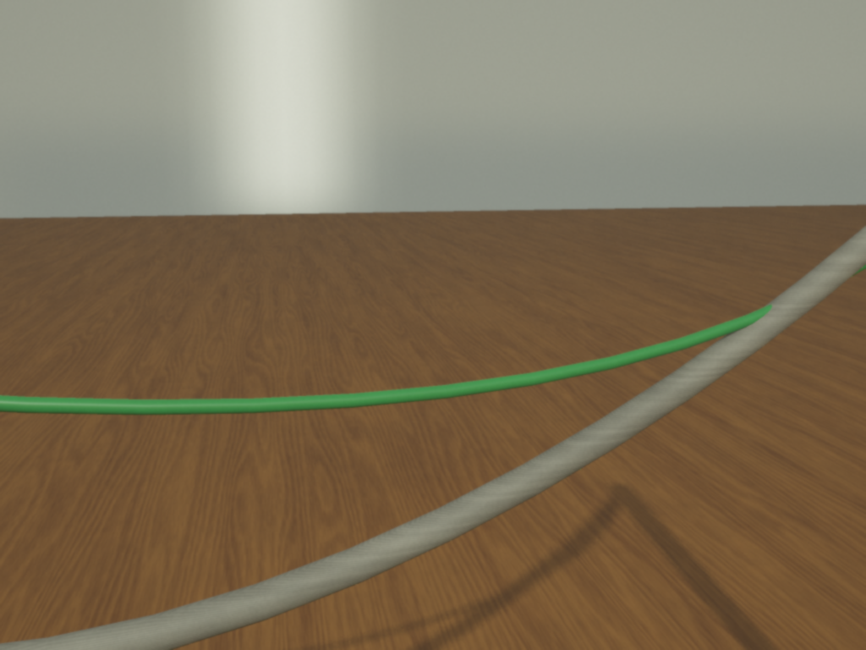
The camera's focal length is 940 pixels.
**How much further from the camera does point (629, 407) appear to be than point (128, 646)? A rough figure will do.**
2 inches.

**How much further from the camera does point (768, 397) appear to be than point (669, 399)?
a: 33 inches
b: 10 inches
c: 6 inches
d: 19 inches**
a: 33 inches

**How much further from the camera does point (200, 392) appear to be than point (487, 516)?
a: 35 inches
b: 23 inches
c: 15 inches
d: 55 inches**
a: 35 inches

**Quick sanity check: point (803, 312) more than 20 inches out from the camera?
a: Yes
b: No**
b: No

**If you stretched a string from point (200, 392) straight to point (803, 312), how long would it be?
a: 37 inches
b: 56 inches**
a: 37 inches

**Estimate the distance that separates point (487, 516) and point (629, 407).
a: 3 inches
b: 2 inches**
b: 2 inches

